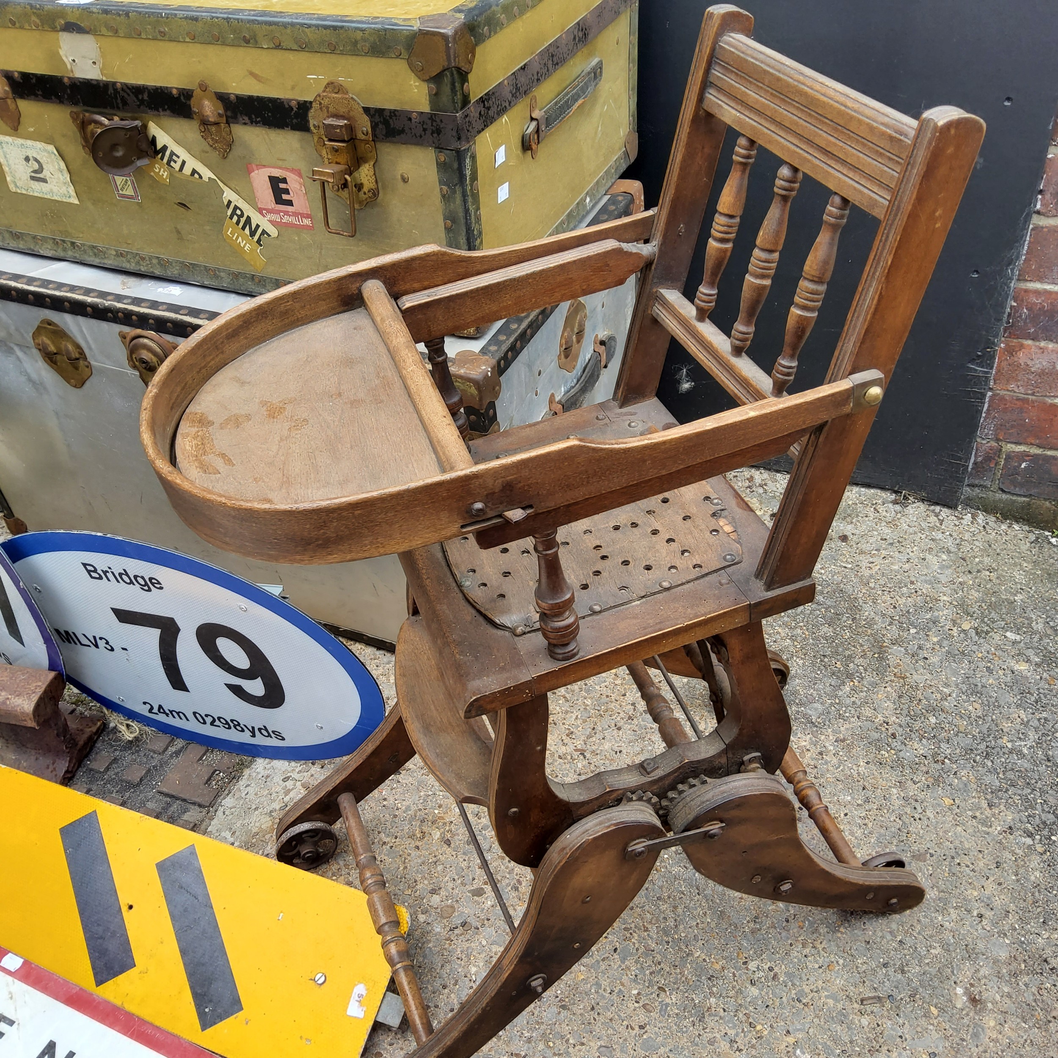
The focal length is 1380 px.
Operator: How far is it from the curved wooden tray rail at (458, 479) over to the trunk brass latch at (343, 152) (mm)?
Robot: About 463 millimeters apart.
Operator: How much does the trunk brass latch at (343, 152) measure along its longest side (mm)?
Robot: around 136 millimeters
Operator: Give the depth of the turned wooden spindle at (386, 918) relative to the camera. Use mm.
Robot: The camera is 1199 millimeters from the turned wooden spindle at (386, 918).
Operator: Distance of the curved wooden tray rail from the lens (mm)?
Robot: It's 856 millimeters away.
